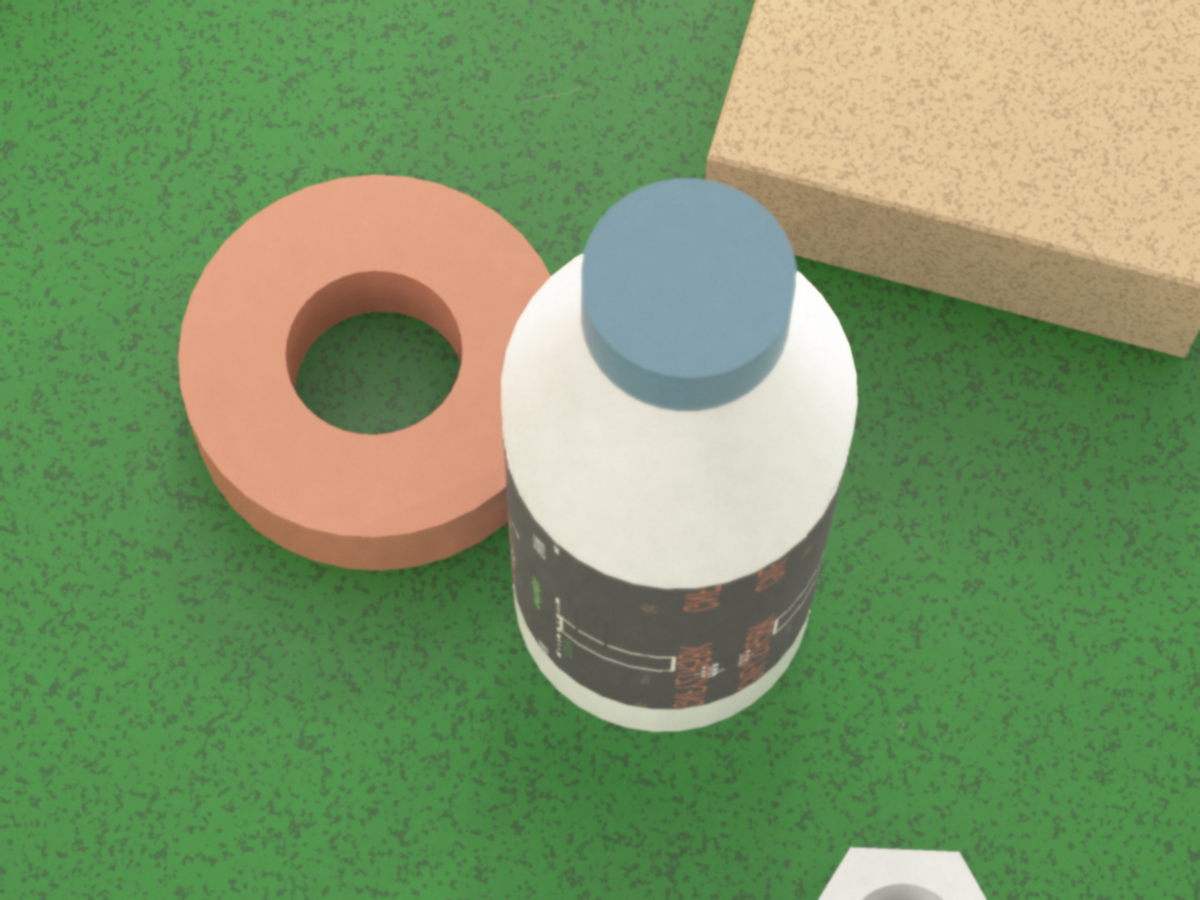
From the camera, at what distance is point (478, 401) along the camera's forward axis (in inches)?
21.39

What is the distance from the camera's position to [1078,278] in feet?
1.799

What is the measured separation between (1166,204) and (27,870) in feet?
0.768

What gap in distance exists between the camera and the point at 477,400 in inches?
21.39

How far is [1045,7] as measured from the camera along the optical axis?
556 millimetres

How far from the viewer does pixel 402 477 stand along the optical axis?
1.766 feet

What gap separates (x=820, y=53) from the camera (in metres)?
0.553

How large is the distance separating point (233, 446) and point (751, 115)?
11.1 cm

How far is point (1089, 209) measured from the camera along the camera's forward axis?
542 mm

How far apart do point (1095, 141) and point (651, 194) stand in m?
0.150

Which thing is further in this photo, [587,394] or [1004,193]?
[1004,193]

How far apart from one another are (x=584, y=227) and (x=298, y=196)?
5.6 cm

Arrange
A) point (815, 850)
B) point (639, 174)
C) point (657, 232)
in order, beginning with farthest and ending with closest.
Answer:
point (639, 174) > point (815, 850) > point (657, 232)

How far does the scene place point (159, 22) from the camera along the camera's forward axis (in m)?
0.591

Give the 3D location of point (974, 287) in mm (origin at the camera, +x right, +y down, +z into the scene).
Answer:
(70, -30, 564)

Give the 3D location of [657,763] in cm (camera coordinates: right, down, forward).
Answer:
(1.0, 5.6, 54.0)

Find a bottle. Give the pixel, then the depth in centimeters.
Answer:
(673, 458), 43.5 centimeters
